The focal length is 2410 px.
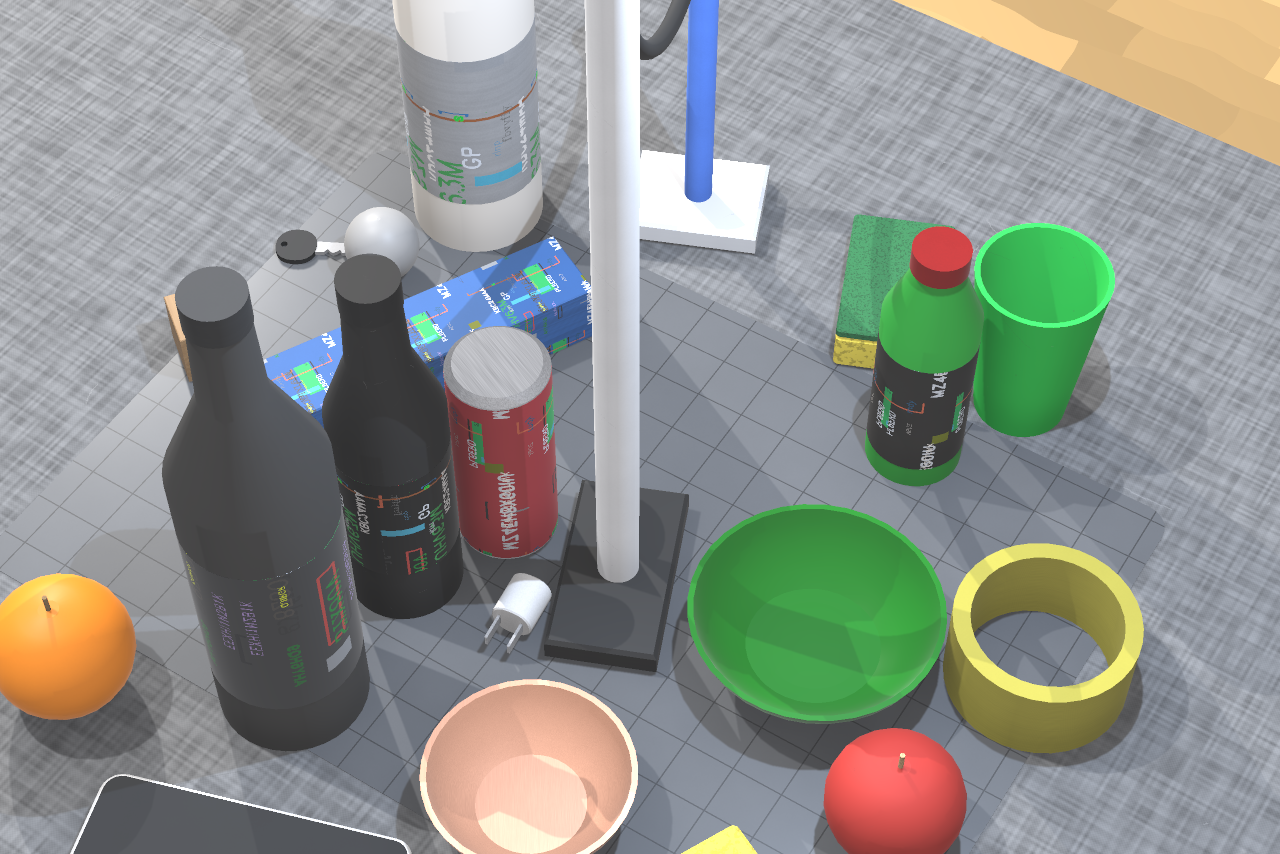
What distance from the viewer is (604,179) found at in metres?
1.003

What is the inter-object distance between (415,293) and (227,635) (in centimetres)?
31.9

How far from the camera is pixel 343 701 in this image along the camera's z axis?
46.52 inches

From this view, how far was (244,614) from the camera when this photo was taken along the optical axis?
109.7 centimetres

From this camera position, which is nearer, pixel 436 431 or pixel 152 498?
pixel 436 431

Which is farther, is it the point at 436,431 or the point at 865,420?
the point at 865,420

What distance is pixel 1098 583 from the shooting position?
1.202 meters

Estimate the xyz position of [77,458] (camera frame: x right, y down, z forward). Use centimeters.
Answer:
(-30.5, 1.7, 130.5)

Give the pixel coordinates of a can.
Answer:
(502, 440)

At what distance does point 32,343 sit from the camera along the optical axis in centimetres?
135.5

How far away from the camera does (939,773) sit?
112.0 cm

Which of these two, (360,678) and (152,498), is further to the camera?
(152,498)

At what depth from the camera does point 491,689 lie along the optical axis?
3.856 ft

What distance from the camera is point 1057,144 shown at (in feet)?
4.766

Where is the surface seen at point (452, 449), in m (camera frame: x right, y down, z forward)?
(-0.095, 0.011, 1.213)

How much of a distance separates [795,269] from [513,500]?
26.3 cm

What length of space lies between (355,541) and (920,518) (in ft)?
0.993

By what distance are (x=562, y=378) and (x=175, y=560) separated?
23.6 cm
